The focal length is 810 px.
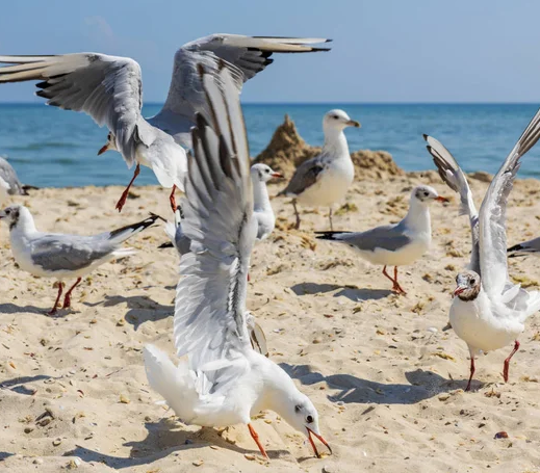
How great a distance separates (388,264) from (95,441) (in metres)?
3.77

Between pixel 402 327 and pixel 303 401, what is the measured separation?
214 cm

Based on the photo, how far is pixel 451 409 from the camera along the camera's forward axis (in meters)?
4.68

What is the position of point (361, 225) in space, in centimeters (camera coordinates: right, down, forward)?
(104, -13, 927)

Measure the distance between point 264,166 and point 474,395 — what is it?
395cm

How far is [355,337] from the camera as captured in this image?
5.73 m

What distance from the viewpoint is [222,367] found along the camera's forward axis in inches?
157

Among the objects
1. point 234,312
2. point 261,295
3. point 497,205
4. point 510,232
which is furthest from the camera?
point 510,232

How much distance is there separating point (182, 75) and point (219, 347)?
96.1 inches

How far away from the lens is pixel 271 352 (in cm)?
546

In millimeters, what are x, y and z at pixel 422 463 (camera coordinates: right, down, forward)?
(718, 1066, 3832)

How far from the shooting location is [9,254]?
781cm

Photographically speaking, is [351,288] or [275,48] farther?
[351,288]

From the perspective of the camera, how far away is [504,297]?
5.25 meters

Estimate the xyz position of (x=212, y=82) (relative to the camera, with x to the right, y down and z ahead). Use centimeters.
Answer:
(-22, -59, 310)

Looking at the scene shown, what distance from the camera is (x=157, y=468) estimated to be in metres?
3.64

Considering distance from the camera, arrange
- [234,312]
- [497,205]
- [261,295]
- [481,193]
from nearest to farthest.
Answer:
[234,312], [497,205], [261,295], [481,193]

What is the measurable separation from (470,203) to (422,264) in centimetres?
220

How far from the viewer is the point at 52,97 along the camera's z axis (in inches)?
220

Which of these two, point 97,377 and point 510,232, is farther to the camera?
point 510,232

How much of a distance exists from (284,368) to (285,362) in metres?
0.12

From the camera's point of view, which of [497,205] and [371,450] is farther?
[497,205]

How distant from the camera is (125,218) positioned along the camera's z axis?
9.36m
